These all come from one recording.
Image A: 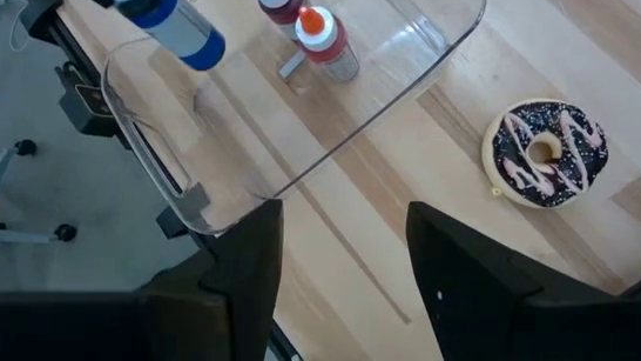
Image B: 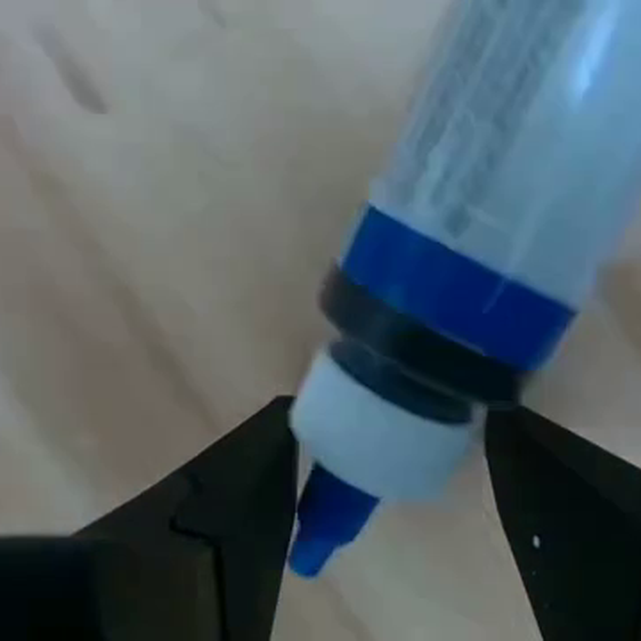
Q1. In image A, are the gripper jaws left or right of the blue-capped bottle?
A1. Right.

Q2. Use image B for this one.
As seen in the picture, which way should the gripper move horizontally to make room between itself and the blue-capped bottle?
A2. Left.

